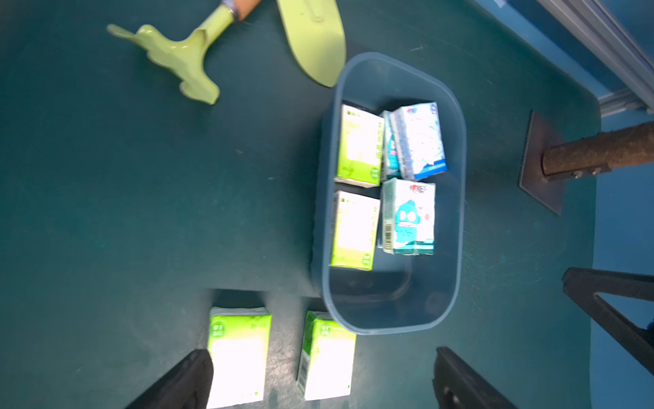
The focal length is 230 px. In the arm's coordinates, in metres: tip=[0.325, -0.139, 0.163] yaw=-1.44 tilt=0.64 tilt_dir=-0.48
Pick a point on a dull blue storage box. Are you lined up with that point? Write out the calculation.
Dull blue storage box: pixel (396, 299)
Where the gripper would land if it went straight down: (266, 277)
Offset right in the image ≈ 0.151 m
Offset up in the image ≈ -0.034 m
Image right, in the arm's axes = (cos(yaw), sin(yaw)) = (cos(-1.44), sin(-1.44)) = (0.130, -0.991)
Image up, in the arm's axes = (-sin(yaw), cos(yaw)) = (0.991, 0.130)
Move = offset right × image right + offset up × image up = 0.151 × (0.130, -0.991) + (-0.034) × (0.991, 0.130) = (-0.014, -0.154) m
Goal = tip + move = (0.325, -0.139) + (-0.014, -0.154) = (0.311, -0.293) m
Distance to move = √((-0.014)² + (-0.154)²) = 0.155 m
Lined up (within 0.02 m)? 0.155 ≥ 0.02, so no
